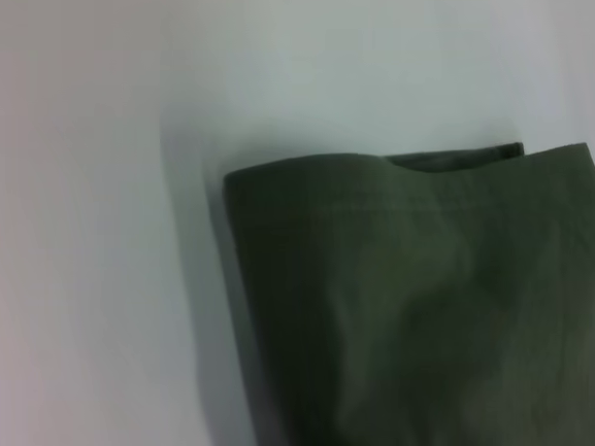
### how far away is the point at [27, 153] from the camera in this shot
15.3 cm

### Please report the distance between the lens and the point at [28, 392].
14.1 cm

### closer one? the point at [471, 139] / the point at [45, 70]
the point at [45, 70]

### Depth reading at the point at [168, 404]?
16.7 cm

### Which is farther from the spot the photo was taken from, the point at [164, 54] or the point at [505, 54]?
the point at [505, 54]

